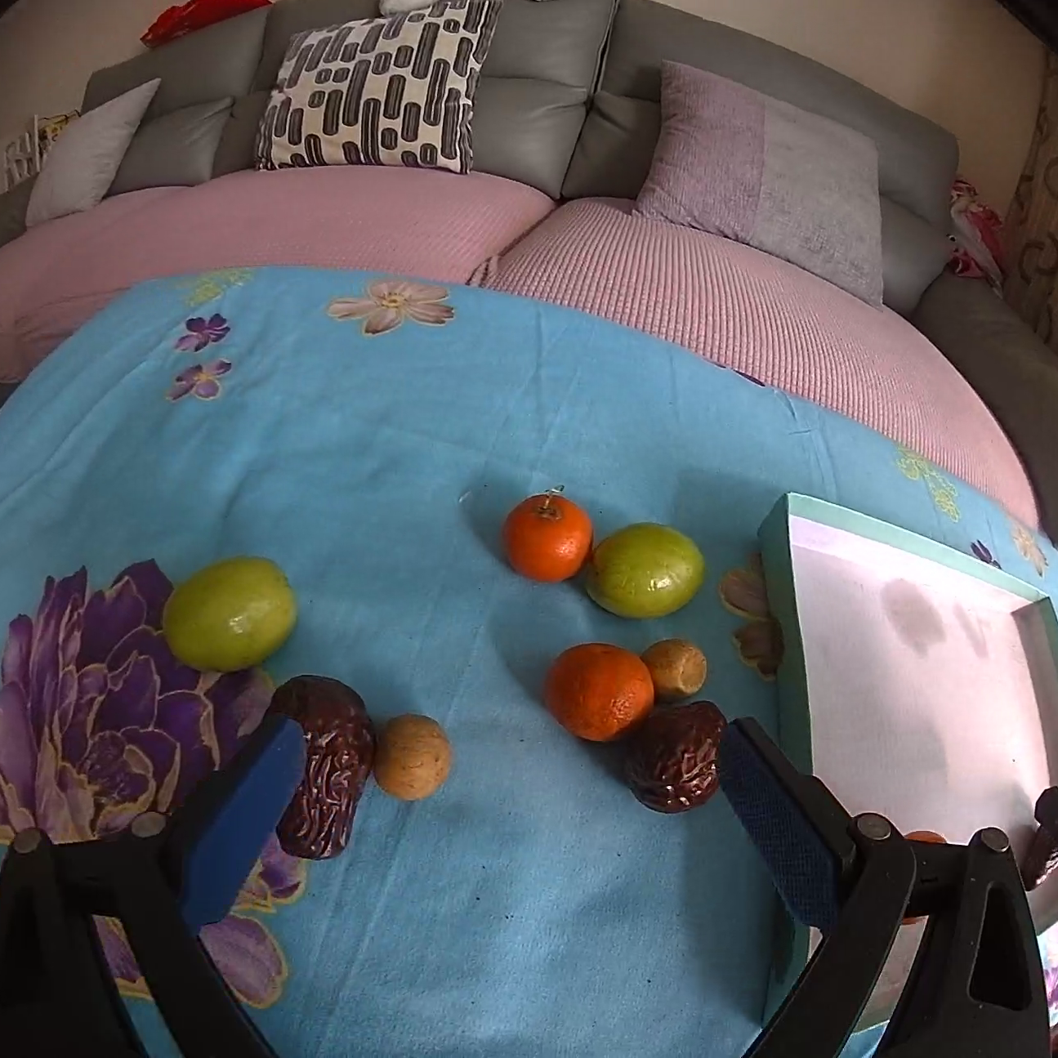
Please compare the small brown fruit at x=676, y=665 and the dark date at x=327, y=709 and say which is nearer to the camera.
the dark date
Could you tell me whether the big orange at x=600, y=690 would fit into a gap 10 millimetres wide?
no
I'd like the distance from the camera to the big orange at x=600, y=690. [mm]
148 millimetres
